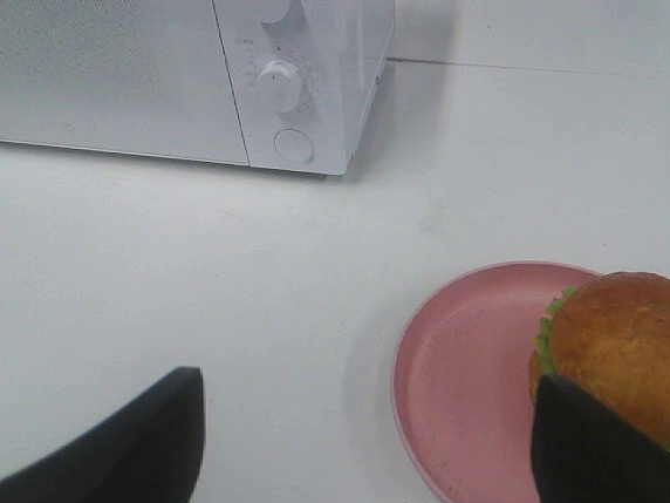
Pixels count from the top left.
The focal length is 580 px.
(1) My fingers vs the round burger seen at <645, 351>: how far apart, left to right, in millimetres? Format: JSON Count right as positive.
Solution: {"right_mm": 141}
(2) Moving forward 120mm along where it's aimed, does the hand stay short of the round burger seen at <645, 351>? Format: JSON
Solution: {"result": true}
